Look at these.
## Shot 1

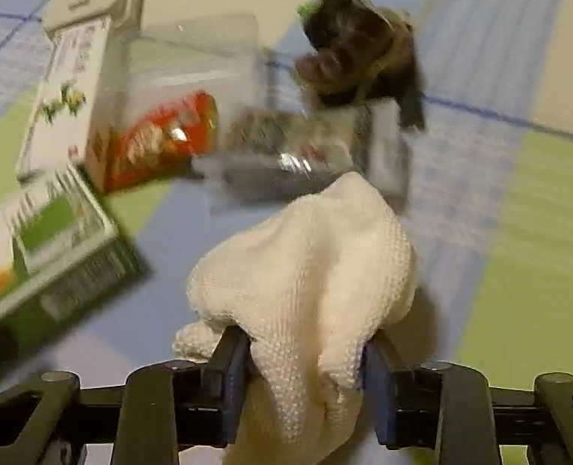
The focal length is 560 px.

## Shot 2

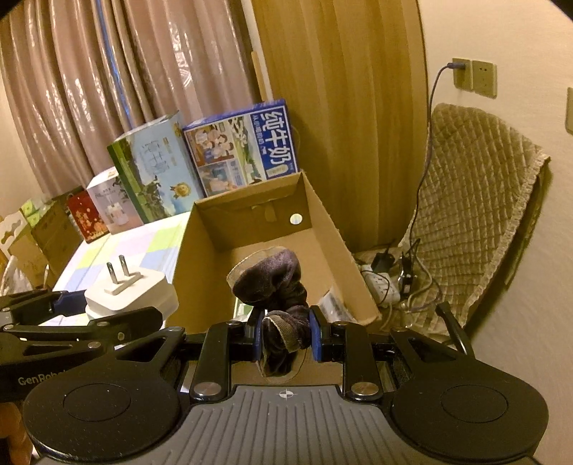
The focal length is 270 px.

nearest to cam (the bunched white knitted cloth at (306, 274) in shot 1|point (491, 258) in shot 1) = The bunched white knitted cloth at (306, 274) in shot 1
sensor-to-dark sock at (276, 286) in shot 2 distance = 13.5 cm
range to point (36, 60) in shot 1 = 35.0 cm
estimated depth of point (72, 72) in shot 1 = 29.0 cm
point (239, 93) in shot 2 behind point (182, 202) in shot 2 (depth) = 63.6 cm
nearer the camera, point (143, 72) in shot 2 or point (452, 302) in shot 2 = Point (452, 302) in shot 2
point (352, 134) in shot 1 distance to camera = 23.6 cm
